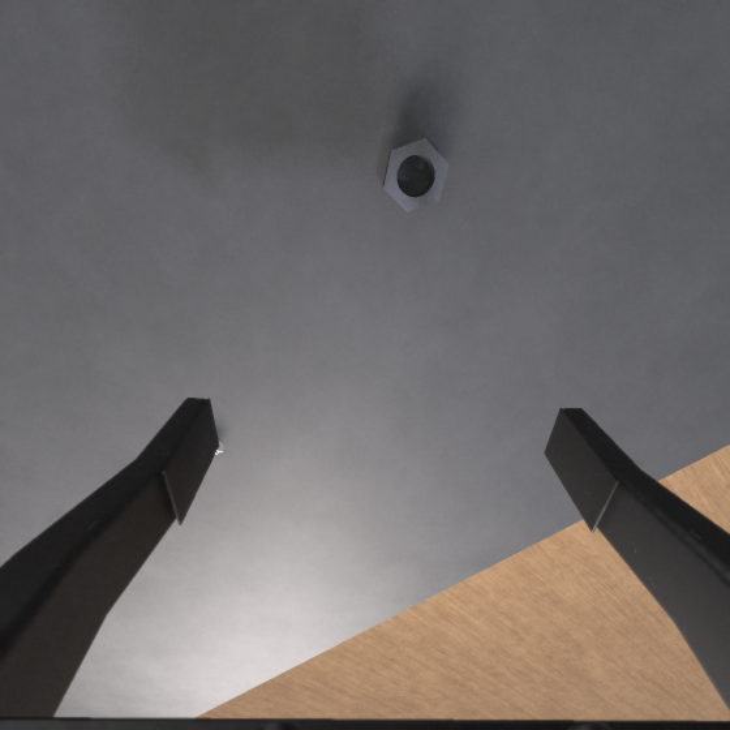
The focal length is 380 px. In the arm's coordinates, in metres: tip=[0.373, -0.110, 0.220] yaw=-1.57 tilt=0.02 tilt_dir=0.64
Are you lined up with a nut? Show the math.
Nut: at (434, 175)
Spot straight below the gripper: (375, 286)
Offset right in the image ≈ 0.029 m
Offset up in the image ≈ 0.069 m
Image right, in the arm's axes = (cos(yaw), sin(yaw)) = (cos(-1.57), sin(-1.57)) = (0.001, -1.000)
Image up, in the arm's axes = (-sin(yaw), cos(yaw)) = (1.000, 0.001)
Move = offset right × image right + offset up × image up = 0.029 × (0.001, -1.000) + 0.069 × (1.000, 0.001) = (0.069, -0.029) m
Goal = tip + move = (0.373, -0.110) + (0.069, -0.029) = (0.442, -0.139) m
Length of the move = √(0.069² + (-0.029)²) = 0.075 m
Lined up (within 0.02 m)? 0.075 ≥ 0.02, so no
